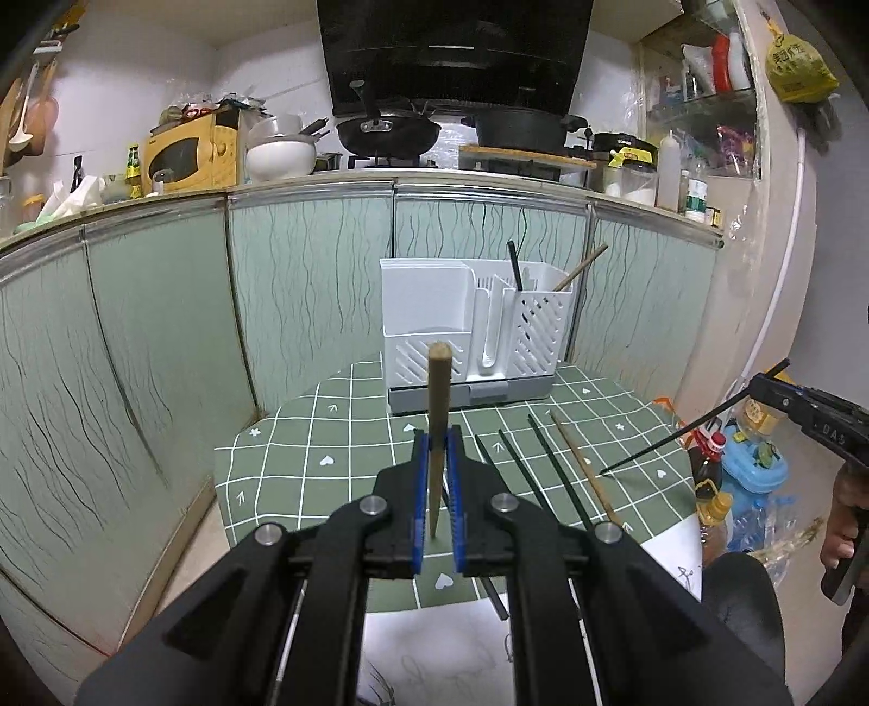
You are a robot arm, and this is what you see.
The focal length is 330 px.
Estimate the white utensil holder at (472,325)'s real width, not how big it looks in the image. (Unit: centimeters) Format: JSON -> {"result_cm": 16.5}
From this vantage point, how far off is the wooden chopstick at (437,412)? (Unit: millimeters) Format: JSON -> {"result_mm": 113}
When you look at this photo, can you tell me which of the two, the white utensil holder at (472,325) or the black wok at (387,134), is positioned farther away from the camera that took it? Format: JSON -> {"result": "black wok"}
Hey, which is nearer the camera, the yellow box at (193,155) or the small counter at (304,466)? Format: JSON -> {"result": "small counter"}
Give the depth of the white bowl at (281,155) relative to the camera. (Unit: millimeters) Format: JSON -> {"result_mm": 624}
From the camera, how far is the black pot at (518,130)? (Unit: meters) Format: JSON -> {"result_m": 0.764}
